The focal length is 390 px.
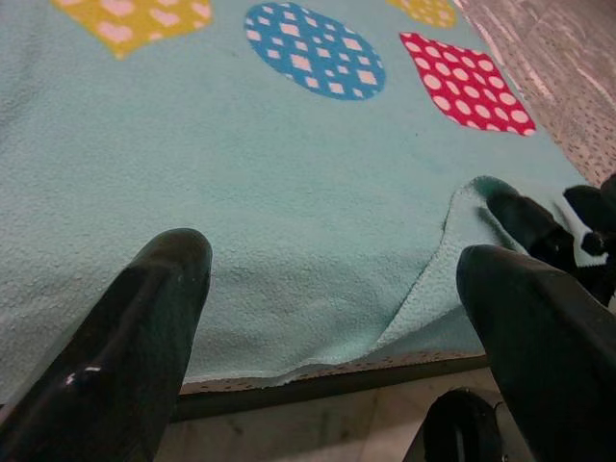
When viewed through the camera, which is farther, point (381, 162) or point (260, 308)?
point (381, 162)

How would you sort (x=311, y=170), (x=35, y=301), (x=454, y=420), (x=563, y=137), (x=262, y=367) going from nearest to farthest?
(x=35, y=301) < (x=262, y=367) < (x=311, y=170) < (x=454, y=420) < (x=563, y=137)

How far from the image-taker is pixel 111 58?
0.769 ft

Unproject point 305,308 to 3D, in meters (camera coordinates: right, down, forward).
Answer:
(-0.004, 0.041, 0.212)

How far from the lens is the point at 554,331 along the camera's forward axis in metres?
0.066

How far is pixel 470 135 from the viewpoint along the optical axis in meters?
0.352

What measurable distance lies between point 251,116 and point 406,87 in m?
0.172

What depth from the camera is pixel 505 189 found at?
29.0 centimetres

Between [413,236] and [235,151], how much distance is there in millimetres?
121

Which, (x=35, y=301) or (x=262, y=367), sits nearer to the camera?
(x=35, y=301)

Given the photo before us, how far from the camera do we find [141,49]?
0.249 m

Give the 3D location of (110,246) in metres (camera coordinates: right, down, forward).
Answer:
(-0.088, 0.007, 0.171)

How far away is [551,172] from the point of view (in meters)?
0.365

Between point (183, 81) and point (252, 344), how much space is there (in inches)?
6.58

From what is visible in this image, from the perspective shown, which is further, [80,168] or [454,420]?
[454,420]

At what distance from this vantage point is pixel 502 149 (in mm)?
358

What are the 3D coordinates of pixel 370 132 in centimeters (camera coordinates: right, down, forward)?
(4.3, -7.4, 29.5)

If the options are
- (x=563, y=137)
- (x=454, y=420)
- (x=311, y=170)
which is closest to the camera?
(x=311, y=170)

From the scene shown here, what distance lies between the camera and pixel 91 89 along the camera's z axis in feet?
0.707

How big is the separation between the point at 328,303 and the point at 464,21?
0.475 meters

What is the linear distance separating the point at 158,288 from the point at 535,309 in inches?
2.66

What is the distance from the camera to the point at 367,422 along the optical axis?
24.01 inches

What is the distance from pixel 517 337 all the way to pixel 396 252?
0.530 feet
